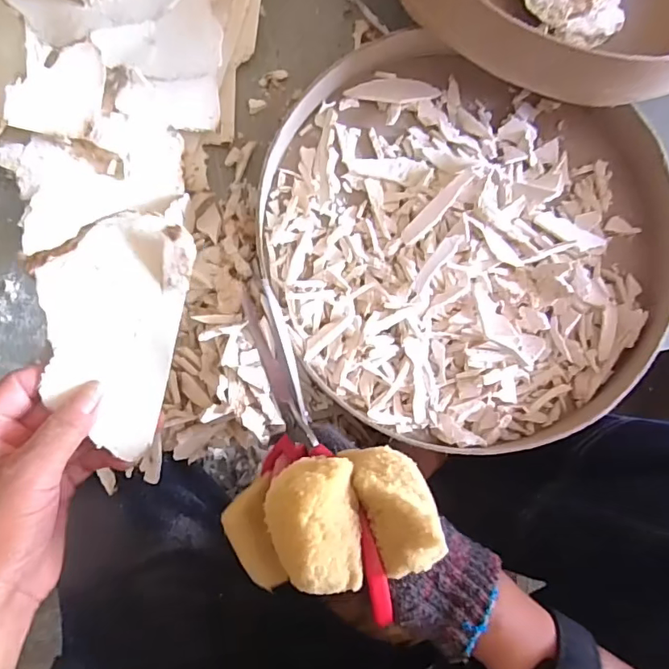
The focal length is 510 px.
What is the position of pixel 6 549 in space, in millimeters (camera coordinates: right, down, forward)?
(-149, 98, 224)

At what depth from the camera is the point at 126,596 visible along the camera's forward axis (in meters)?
0.380

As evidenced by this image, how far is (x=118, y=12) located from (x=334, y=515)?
290 millimetres

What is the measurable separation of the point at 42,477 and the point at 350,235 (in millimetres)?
253

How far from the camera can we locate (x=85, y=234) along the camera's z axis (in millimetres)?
281

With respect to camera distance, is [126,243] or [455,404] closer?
[126,243]

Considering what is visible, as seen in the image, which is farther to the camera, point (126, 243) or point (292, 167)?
point (292, 167)

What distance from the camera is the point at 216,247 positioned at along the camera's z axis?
1.222 ft

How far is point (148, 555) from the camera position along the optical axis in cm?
39.6

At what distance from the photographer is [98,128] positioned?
35.4 centimetres

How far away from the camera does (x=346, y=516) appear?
224 millimetres

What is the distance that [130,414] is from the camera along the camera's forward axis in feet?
0.934

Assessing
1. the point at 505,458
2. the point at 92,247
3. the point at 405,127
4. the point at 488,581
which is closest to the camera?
the point at 488,581

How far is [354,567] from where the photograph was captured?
22.5cm

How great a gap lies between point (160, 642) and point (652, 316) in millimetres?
437

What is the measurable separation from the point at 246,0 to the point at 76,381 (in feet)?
0.996

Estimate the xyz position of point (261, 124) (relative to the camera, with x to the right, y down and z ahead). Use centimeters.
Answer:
(-5.7, -16.4, 40.3)

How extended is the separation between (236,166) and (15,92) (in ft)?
0.477

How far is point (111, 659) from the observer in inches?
14.08

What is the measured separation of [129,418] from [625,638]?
0.355 m

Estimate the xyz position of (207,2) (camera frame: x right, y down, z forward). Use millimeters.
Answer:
(-90, -234, 367)

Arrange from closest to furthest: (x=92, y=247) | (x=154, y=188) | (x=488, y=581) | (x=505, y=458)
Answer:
1. (x=488, y=581)
2. (x=92, y=247)
3. (x=154, y=188)
4. (x=505, y=458)

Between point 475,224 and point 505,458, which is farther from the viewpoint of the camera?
point 505,458
